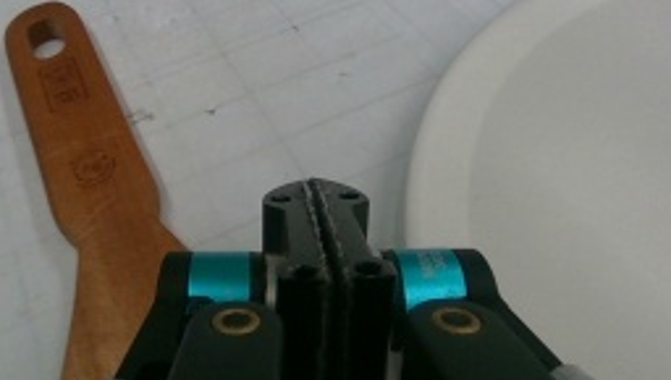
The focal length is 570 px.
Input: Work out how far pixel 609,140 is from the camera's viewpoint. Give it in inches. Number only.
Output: 5.2
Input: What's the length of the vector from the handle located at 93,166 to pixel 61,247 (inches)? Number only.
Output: 0.8
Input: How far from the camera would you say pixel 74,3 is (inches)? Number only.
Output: 7.3
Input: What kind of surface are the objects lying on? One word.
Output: Table
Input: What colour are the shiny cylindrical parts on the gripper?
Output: Bright teal blue
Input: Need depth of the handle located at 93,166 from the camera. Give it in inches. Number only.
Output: 5.1
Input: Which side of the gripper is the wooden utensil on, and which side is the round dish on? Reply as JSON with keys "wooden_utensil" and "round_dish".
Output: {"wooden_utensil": "left", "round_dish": "right"}
